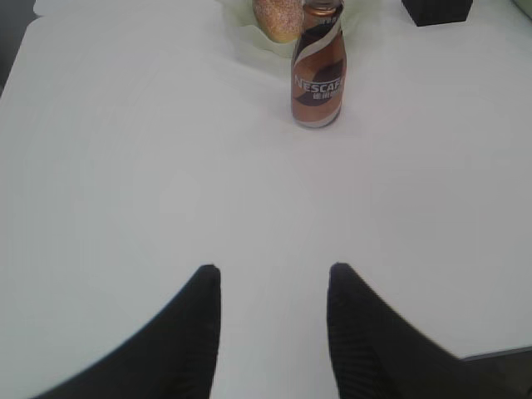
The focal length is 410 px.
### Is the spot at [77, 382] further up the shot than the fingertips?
No.

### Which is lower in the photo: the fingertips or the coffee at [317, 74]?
The fingertips are lower in the photo.

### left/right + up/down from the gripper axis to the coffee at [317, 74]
Move the gripper 4.6 cm right and 3.0 cm up.

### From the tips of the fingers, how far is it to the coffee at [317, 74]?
I estimate 32.5 cm.

